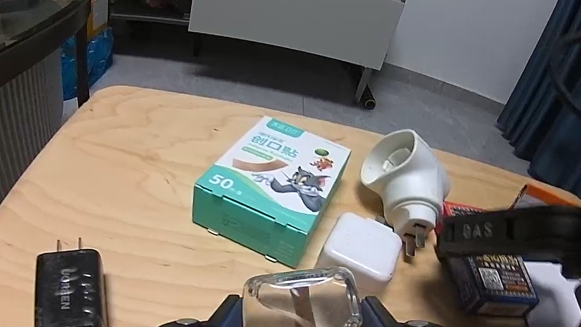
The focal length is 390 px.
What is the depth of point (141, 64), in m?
1.183
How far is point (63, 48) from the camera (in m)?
0.831
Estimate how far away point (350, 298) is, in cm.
14.0
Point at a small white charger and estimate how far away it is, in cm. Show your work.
Pixel: (363, 245)
Edges: (328, 235), (393, 273)
Size in pixels = √((393 - 328)² + (273 - 235)²) = 75 px
Real size ≈ 4.1 cm
Distance from the camera = focal length × real size / size in pixels = 390 × 4.1 / 75 = 21.3 cm
